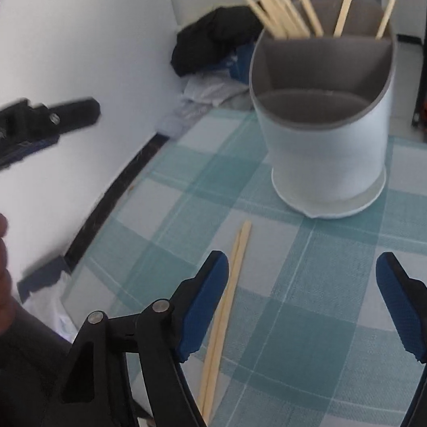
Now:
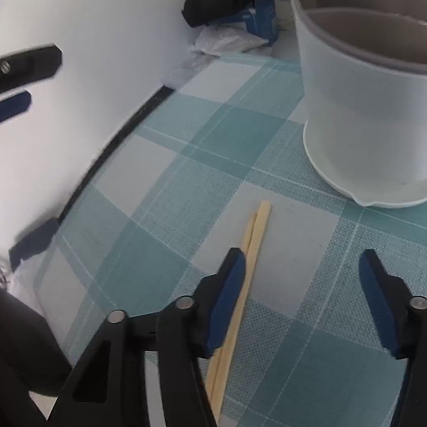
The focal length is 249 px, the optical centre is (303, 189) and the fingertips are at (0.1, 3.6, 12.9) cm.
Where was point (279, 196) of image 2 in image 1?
[257, 217]
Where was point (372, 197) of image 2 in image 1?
[318, 211]
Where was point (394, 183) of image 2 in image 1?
[331, 201]
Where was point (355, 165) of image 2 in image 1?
[302, 190]
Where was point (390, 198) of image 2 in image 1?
[331, 211]
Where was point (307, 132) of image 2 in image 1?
[273, 172]
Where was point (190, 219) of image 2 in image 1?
[195, 237]
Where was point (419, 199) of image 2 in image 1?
[352, 209]
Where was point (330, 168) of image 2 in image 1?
[289, 196]
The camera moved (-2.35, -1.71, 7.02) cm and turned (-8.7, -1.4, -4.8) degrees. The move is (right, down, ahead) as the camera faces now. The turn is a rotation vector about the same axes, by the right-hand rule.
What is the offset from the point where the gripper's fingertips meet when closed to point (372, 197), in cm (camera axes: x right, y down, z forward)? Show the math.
Match in image 1: (318, 211)
Lens distortion: small
Without the rotation = (318, 211) rotated by (8.7, 1.4, 4.8) degrees = (324, 175)
Parallax in x = 324 - 372 = -48 px
Pixels from centre = 324 - 303 = 21 px
Depth = (focal length · move right - pixels from centre · move ahead) / parallax = (249 · (-2.35) - 21 · 7.02) / (-48) = (-585.15 - 147.42) / (-48) = -732.57 / (-48) = 15.3 cm
Right of the camera = (x - centre x) · depth / focal length = (372 - 303) · 15.3 / 249 = 4.2 cm
Down from the camera = (y - centre y) · depth / focal length = (197 - 189) · 15.3 / 249 = 0.5 cm
From the fingertips = (right, down, depth) - fingertips = (4.2, 0.5, 15.3) - (0.1, 3.6, 12.9) = (4.1, -3.1, 2.4) cm
Between the fingers? no
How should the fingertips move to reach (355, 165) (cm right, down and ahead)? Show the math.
Match in image 1: (302, 190)
Lens distortion: small
Without the rotation = (302, 190) rotated by (8.7, 1.4, 4.8) degrees = (310, 152)
Parallax in x = 310 - 355 = -45 px
Pixels from centre = 310 - 303 = 7 px
Depth = (focal length · move right - pixels from centre · move ahead) / parallax = (249 · (-2.35) - 7 · 7.02) / (-45) = (-585.15 - 49.14) / (-45) = -634.29 / (-45) = 14.1 cm
Right of the camera = (x - centre x) · depth / focal length = (355 - 303) · 14.1 / 249 = 2.9 cm
Down from the camera = (y - centre y) · depth / focal length = (165 - 189) · 14.1 / 249 = -1.4 cm
From the fingertips = (right, down, depth) - fingertips = (2.9, -1.4, 14.1) - (0.1, 3.6, 12.9) = (2.8, -5.0, 1.2) cm
Between the fingers? no
